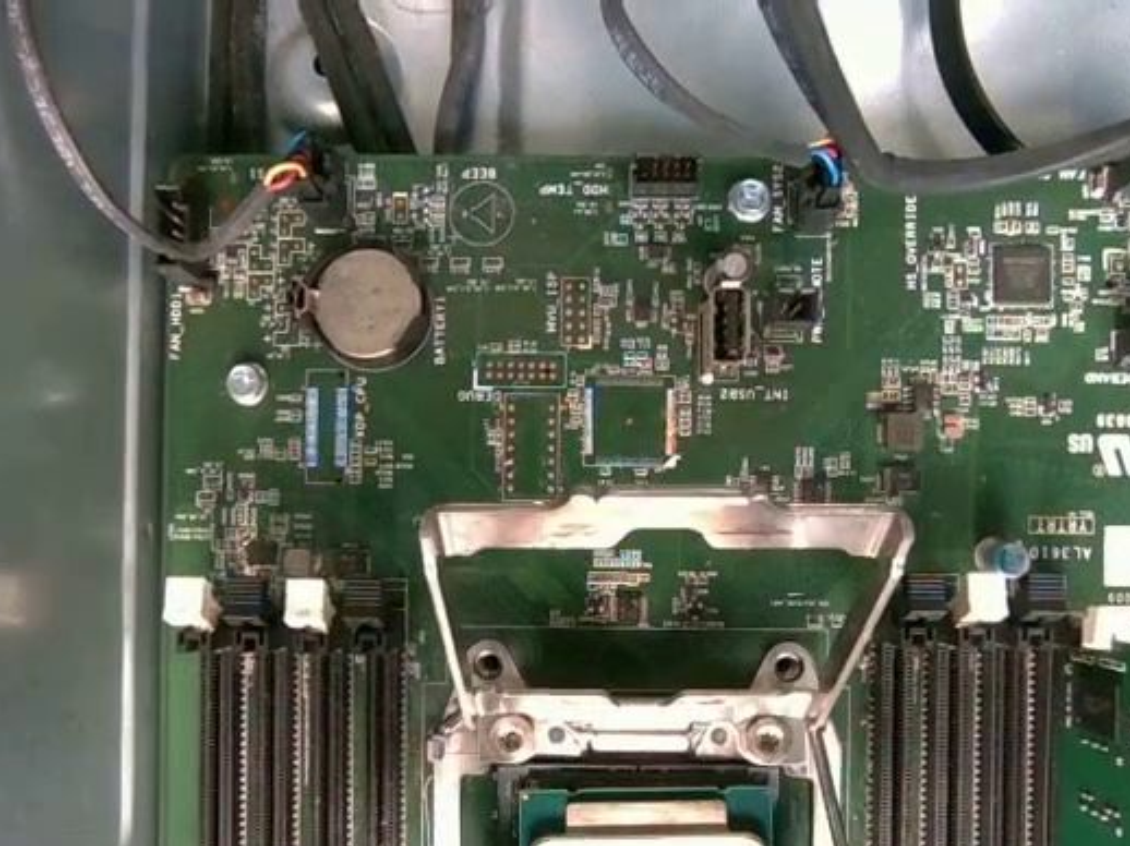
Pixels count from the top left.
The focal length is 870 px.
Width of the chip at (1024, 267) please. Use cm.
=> 1.1 cm
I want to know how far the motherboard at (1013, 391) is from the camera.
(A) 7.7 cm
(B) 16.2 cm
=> (B)
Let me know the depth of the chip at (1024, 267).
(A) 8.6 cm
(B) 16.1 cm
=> (B)
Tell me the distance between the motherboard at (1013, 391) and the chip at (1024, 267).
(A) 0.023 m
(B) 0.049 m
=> (A)
